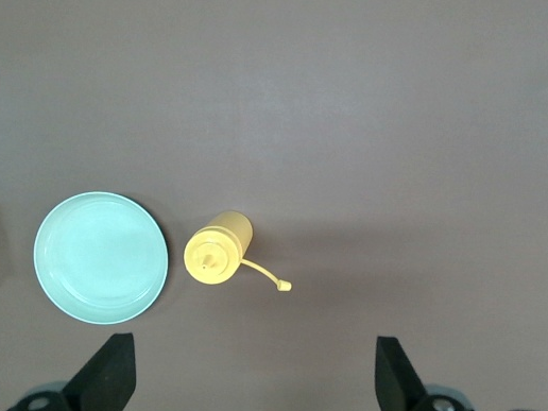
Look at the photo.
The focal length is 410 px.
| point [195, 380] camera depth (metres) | 0.65 |
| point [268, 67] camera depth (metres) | 0.59 |
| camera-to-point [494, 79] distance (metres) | 0.58 |
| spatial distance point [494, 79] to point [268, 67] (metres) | 0.33 |
